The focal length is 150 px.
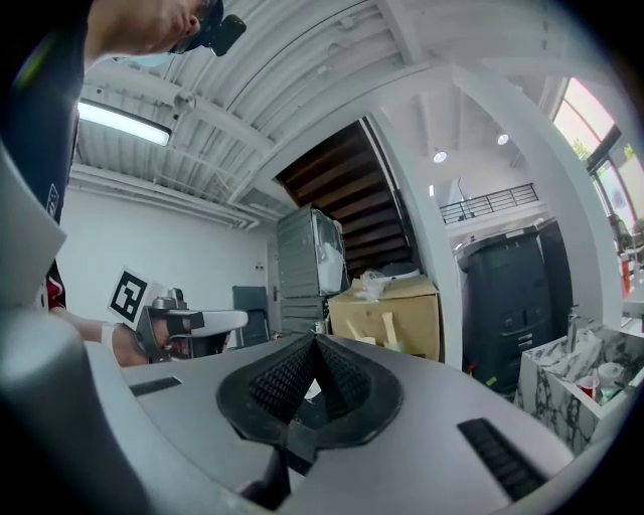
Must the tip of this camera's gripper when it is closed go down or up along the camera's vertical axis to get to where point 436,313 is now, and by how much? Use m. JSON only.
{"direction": "down", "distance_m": 0.173}

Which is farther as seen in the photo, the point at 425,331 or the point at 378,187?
the point at 378,187

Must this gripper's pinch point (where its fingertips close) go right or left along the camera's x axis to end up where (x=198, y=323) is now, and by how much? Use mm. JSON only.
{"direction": "left", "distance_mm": 142}

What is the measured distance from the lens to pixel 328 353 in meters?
0.09

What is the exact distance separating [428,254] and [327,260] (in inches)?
31.10

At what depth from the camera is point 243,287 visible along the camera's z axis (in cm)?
229.7

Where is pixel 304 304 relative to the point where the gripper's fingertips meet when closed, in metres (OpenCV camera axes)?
(-0.136, 0.352, 1.135)

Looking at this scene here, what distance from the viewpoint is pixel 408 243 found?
214.5 centimetres

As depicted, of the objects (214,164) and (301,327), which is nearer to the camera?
(301,327)

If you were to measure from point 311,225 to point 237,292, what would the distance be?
1739 millimetres

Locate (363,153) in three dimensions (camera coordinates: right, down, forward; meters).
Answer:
(0.496, -1.208, 1.554)

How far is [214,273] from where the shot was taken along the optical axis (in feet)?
7.03

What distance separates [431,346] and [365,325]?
11.96 inches

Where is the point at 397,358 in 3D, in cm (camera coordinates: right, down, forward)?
(3.9, 5.2, 6.4)

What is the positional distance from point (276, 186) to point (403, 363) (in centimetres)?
221.3

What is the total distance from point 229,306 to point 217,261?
0.77 metres

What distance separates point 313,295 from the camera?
1202mm

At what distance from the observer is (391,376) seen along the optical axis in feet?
0.16

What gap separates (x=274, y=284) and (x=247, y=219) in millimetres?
1294

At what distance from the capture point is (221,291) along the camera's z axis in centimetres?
215.2

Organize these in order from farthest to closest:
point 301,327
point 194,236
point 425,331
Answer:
point 194,236
point 301,327
point 425,331

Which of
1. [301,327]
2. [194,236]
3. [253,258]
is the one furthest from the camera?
[253,258]

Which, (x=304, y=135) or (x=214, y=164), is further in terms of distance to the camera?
(x=214, y=164)

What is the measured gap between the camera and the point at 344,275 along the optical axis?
1467mm

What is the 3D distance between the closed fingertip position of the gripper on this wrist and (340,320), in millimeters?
711

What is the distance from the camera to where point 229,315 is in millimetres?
178

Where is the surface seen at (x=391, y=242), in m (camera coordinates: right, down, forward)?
(1.132, -0.214, 2.309)
